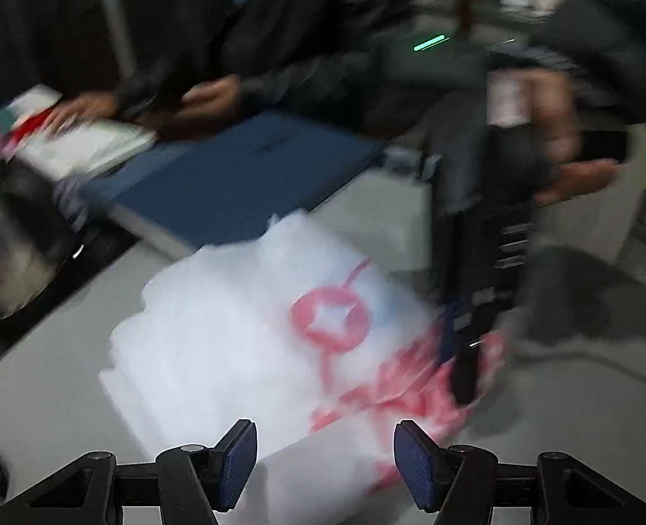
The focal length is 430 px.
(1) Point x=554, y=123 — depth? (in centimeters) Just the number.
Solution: 17.7
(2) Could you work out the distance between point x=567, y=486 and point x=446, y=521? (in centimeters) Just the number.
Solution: 3.4
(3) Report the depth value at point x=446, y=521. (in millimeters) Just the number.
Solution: 63
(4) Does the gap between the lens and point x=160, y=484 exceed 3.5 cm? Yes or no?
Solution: yes
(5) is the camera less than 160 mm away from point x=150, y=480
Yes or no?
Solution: yes
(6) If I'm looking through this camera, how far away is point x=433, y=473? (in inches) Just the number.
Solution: 3.6
